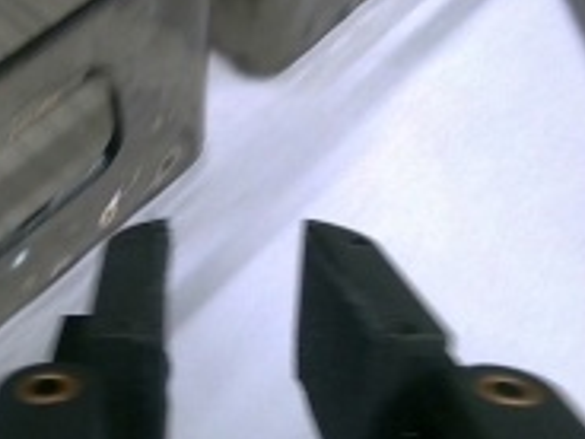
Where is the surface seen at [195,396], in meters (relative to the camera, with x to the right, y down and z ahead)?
(-0.023, 0.042, 0.164)

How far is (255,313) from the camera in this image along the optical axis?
0.177m

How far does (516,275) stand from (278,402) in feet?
0.239

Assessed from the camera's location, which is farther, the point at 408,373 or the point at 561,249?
the point at 561,249

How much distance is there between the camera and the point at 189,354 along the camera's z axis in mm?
169

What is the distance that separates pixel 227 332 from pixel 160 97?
6.1 cm

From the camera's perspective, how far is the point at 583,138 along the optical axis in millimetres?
219

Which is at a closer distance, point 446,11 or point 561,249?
point 561,249

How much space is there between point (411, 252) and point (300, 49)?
7.3 centimetres

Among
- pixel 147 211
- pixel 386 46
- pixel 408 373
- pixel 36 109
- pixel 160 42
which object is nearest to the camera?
pixel 408 373

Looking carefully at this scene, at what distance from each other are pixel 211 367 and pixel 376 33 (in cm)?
12.4

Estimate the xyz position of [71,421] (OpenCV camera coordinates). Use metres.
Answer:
(-0.021, 0.019, 0.063)

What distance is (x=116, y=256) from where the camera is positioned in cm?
9.1

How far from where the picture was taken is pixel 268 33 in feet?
0.658

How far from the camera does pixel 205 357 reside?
16.9 cm

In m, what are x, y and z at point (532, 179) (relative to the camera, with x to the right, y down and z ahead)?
(0.066, -0.011, 0.209)

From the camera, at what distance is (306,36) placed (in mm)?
216

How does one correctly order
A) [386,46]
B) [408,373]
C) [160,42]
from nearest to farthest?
1. [408,373]
2. [160,42]
3. [386,46]

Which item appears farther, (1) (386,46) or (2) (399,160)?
(1) (386,46)

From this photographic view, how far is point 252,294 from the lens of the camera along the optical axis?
0.179m

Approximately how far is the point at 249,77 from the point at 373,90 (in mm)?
38

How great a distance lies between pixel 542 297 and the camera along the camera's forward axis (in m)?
0.190
